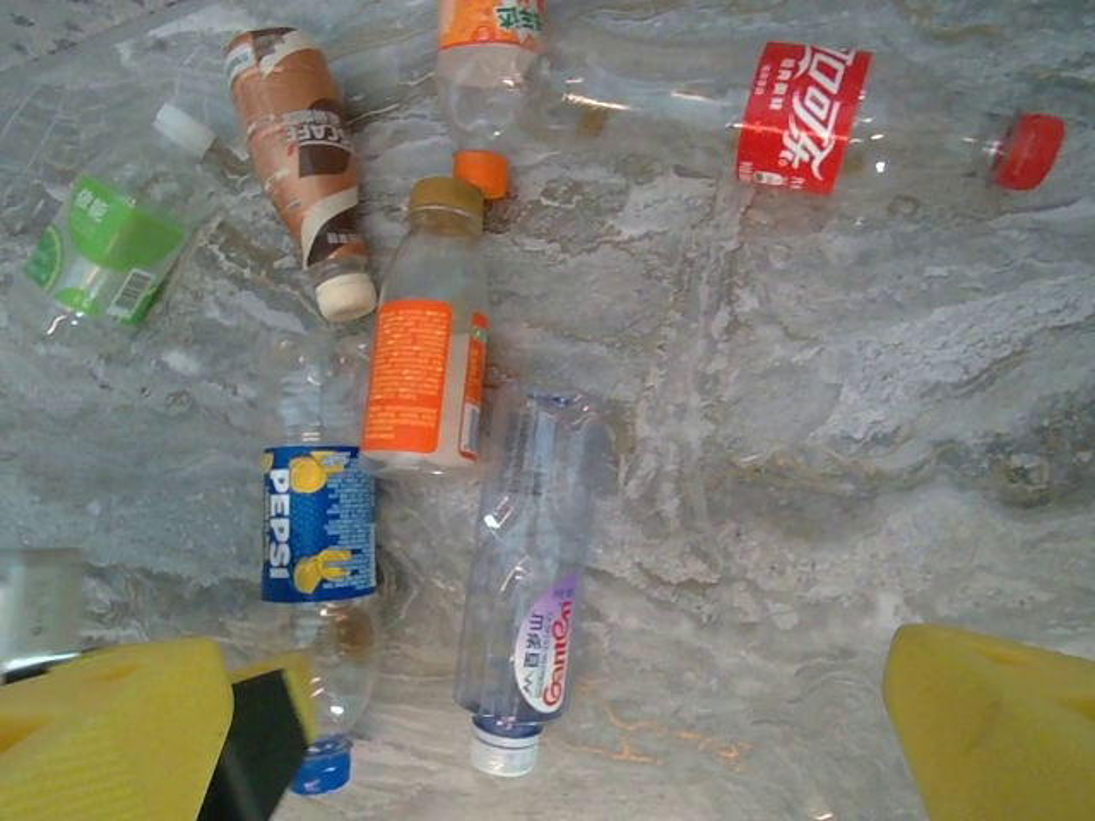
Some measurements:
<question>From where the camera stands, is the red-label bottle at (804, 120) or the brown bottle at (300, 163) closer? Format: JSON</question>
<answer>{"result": "red-label bottle"}</answer>
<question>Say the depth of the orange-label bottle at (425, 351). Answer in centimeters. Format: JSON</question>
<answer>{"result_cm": 32.2}</answer>
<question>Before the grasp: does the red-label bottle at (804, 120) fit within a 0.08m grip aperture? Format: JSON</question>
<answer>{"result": true}</answer>
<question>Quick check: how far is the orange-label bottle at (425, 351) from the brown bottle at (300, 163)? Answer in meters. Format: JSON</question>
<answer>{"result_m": 0.139}</answer>
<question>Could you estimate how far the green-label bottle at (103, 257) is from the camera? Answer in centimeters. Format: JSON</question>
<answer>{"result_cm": 39.6}</answer>
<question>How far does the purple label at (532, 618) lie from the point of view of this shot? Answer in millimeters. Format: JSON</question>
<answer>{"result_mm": 299}</answer>
